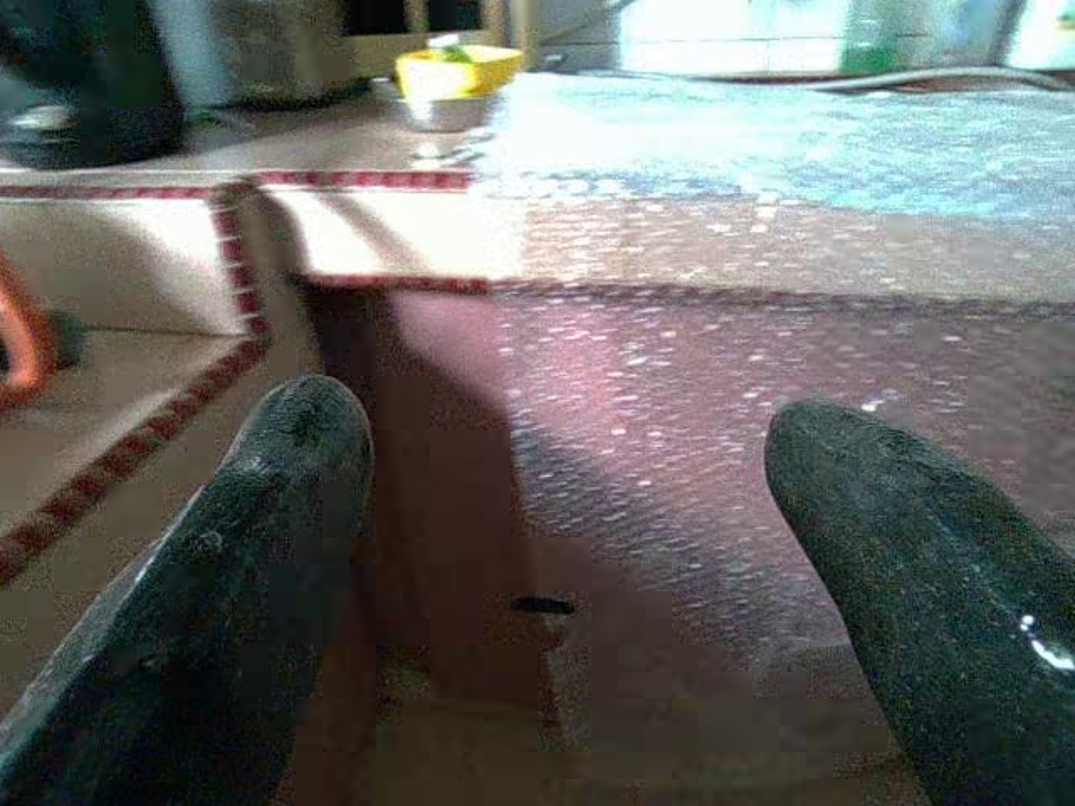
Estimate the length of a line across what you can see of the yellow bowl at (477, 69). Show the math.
Actual size ≈ 10.6 cm
Opposite edges: (399, 79), (520, 65)
Size in the image = sqrt((520 - 399)^2 + (79 - 65)^2) = 122 px
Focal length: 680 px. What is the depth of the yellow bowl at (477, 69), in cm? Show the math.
Depth = focal length * actual size / size in the image = 680 * 10.6 / 122 = 59.1 cm
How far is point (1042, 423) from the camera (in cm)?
45.5
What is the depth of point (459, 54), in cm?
56.4
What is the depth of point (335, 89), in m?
0.765
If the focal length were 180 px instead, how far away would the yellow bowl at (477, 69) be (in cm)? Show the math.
Depth = focal length * actual size / size in the image = 180 * 10.6 / 122 = 15.6 cm
